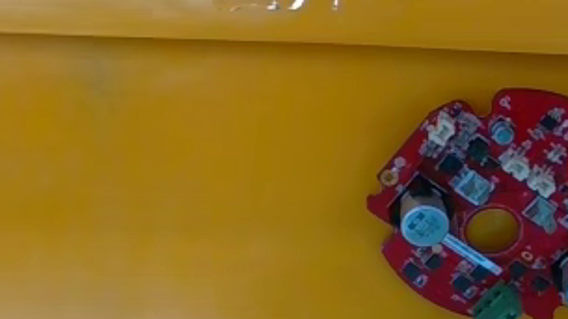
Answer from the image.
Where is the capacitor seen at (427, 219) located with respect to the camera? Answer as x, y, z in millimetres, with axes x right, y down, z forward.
(47, 19, 241)

